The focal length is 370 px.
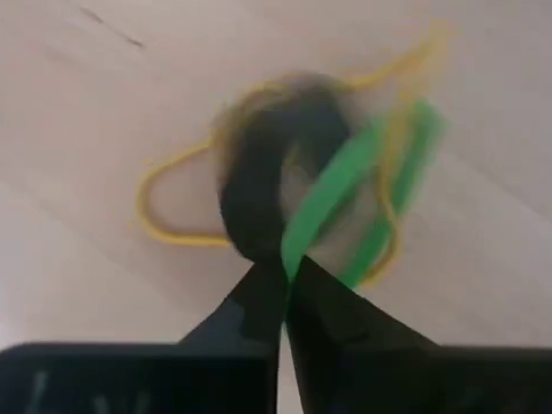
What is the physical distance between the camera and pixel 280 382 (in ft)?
0.436

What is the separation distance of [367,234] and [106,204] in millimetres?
86

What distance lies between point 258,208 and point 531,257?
8.4cm

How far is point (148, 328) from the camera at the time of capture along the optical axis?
0.429ft

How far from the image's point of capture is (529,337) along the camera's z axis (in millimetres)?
124

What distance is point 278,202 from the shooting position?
11.7 cm

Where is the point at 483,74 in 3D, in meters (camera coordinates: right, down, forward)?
(0.057, -0.037, 0.109)

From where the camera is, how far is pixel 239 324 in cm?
6.1

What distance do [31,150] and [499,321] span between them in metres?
0.163

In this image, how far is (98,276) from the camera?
0.128 metres

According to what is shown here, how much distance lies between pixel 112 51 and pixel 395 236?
105 millimetres

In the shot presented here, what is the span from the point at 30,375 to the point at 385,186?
103 mm

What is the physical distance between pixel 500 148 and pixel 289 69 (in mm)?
65

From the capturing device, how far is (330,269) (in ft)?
0.404

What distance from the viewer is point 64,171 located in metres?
0.120

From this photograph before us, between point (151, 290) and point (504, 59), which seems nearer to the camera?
point (504, 59)

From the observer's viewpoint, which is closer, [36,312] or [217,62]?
[217,62]

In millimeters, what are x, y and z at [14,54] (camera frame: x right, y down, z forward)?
(-85, -49, 112)

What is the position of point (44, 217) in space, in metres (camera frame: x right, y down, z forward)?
(-0.081, 0.004, 0.124)

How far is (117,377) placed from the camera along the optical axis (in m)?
0.033
